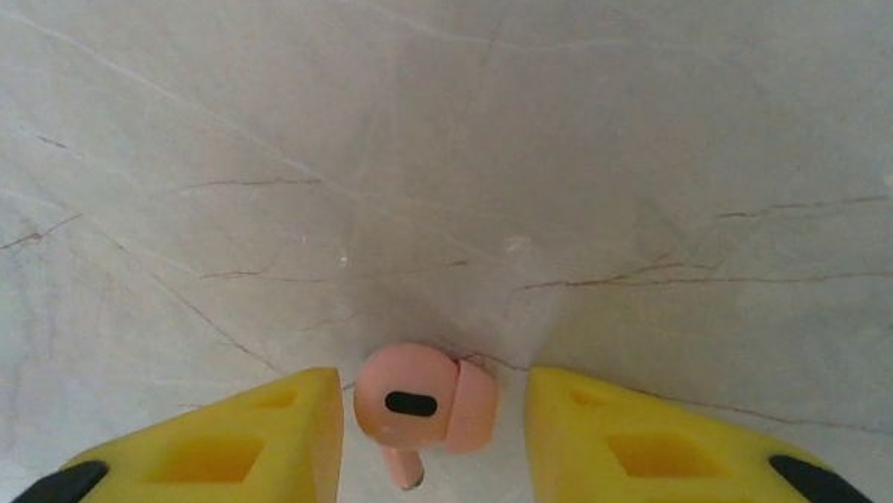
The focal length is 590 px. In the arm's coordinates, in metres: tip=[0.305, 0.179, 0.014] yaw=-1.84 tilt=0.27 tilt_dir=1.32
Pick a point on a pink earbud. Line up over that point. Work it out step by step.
Pink earbud: at (418, 398)
Spot straight below the gripper: (431, 397)
Gap right in the image ≈ -0.001 m
Gap up in the image ≈ 0.004 m
Image right, in the arm's axes = (cos(yaw), sin(yaw)) = (cos(-1.84), sin(-1.84)) = (-0.266, -0.964)
Image up, in the arm's axes = (-sin(yaw), cos(yaw)) = (0.964, -0.266)
Move = gap right * image right + gap up * image up = -0.001 * (-0.266, -0.964) + 0.004 * (0.964, -0.266) = (0.004, 0.000) m
New position = tip + move = (0.305, 0.179) + (0.004, 0.000) = (0.309, 0.179) m
Length of the move = sqrt(0.004^2 + 0.000^2) = 0.004 m
Lined up to begin with (within 0.02 m)? 0.004 < 0.02, so yes
